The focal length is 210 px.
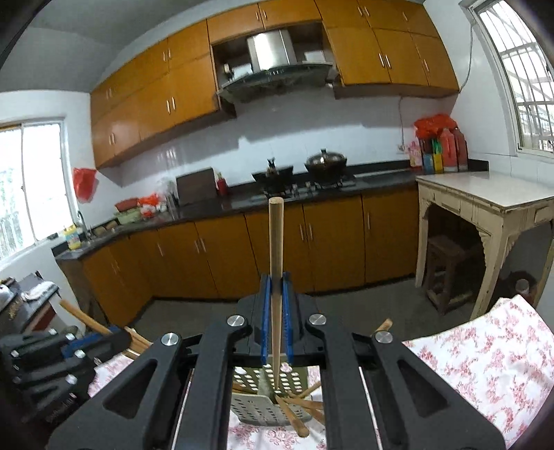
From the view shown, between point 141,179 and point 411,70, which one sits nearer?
point 411,70

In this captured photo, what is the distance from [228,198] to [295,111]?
3.108 feet

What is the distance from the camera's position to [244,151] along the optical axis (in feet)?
5.918

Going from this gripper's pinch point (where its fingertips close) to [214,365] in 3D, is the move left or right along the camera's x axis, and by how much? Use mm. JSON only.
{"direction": "left", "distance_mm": 21}

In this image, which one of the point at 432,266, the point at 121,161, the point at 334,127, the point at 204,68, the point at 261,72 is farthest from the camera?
the point at 121,161

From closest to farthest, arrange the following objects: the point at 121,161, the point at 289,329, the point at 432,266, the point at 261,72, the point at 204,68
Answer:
the point at 289,329
the point at 432,266
the point at 261,72
the point at 204,68
the point at 121,161

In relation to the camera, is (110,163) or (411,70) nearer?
(411,70)

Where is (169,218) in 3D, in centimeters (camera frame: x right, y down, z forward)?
(-87.3, -5.5, 158.1)

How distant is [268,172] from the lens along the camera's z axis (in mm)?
1419

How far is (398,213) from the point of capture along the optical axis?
4.053 feet

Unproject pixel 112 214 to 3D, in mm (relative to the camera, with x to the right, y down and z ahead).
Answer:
(-1902, -119, 1936)

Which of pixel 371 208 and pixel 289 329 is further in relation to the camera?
pixel 371 208

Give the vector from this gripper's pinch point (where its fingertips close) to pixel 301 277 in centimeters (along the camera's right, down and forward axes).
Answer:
(17.5, 33.1, 134.7)

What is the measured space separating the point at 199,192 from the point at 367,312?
1723 millimetres

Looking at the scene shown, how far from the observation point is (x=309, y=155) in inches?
68.60

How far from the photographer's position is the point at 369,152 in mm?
1658

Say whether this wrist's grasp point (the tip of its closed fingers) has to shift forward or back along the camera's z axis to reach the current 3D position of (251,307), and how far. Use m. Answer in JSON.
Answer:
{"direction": "back", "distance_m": 0.039}

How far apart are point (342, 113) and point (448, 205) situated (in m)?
1.203

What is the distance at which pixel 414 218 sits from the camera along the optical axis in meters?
1.225

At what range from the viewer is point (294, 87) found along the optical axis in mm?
1487

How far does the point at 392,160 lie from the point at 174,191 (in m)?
2.101

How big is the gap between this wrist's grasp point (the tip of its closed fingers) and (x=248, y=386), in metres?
0.241

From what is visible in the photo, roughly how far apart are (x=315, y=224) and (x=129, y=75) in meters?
2.225

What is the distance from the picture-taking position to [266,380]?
0.793ft

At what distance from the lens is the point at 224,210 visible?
1.396 metres

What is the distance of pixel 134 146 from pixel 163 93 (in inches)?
22.55

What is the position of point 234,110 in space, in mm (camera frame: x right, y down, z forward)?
(-371, -1005, 1668)
